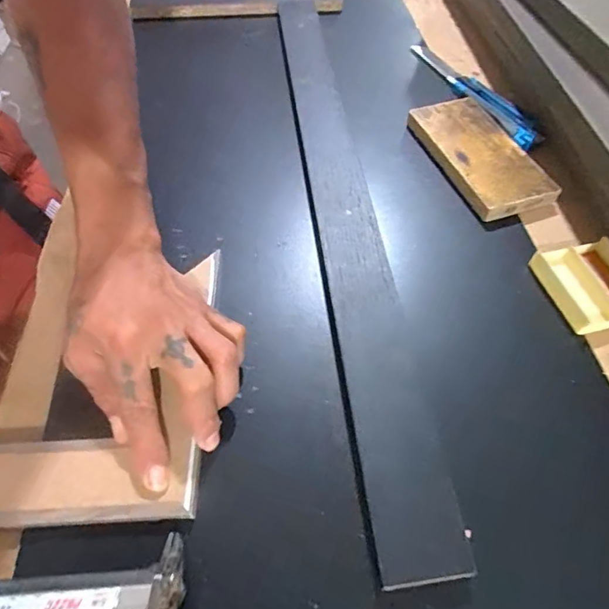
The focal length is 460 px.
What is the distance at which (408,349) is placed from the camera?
0.325 metres

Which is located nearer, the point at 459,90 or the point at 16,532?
the point at 16,532

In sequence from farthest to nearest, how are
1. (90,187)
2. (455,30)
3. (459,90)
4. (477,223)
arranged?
1. (455,30)
2. (459,90)
3. (477,223)
4. (90,187)

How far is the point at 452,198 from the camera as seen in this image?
1.358ft

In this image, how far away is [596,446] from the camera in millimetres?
297

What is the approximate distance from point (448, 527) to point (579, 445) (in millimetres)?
108

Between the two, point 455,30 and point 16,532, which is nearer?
point 16,532

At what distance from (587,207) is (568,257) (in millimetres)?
76

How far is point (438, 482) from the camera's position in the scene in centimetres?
28.0

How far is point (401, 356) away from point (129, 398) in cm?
17.6

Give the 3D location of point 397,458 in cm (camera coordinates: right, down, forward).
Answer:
(5.7, 9.2, 28.5)

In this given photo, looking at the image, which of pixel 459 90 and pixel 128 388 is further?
pixel 459 90

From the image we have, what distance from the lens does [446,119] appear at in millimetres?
450

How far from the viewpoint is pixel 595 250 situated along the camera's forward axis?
37.5cm

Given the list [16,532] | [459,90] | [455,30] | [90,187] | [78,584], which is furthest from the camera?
[455,30]

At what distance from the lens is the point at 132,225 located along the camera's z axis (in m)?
0.325

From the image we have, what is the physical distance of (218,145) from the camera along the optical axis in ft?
1.558

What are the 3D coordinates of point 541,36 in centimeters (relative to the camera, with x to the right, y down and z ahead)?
(23.9, -27.0, 43.3)

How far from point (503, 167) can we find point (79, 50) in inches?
14.12

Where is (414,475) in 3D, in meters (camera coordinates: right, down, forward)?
(0.066, 0.101, 0.280)

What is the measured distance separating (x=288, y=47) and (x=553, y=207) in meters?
0.367

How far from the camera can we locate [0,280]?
490 mm

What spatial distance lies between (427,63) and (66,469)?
549mm
